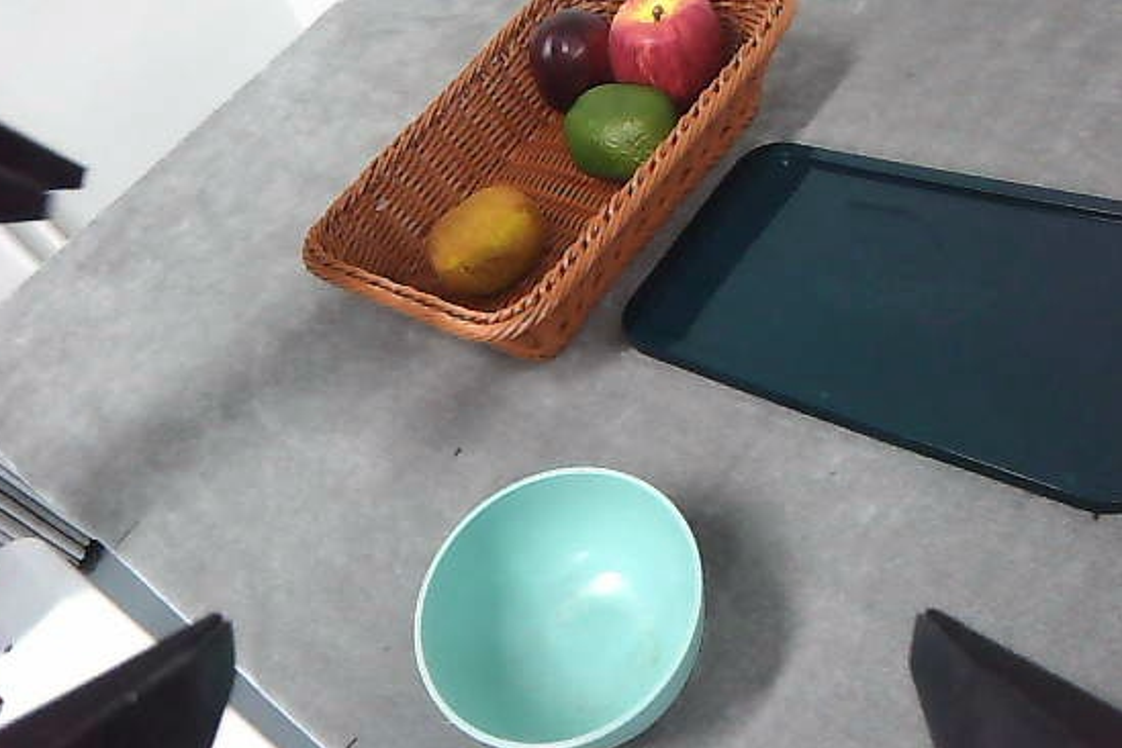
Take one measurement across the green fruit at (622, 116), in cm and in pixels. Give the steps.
Physical span ≈ 5.8 cm
Endpoints: (583, 169), (644, 87)
Span in the image = √((644 − 583)² + (169 − 87)²) = 102 px
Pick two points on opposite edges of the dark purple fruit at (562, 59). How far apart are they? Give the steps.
Physical span ≈ 5.0 cm
Endpoints: (532, 61), (608, 58)
Span in the image = √((608 − 532)² + (61 − 58)²) = 76 px
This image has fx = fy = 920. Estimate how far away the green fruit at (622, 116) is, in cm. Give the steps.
Depth = focal length × physical span / span in the image = 920 × 5.8 / 102 = 52.3 cm
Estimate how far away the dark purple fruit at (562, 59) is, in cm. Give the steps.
Depth = focal length × physical span / span in the image = 920 × 5.0 / 76 = 60.5 cm
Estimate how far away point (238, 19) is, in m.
1.45
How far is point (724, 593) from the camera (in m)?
0.40
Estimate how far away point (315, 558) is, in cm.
48.7
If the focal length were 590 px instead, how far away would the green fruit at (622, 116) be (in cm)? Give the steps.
Depth = focal length × physical span / span in the image = 590 × 5.8 / 102 = 33.5 cm
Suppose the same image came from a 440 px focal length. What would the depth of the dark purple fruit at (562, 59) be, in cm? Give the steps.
Depth = focal length × physical span / span in the image = 440 × 5.0 / 76 = 28.9 cm
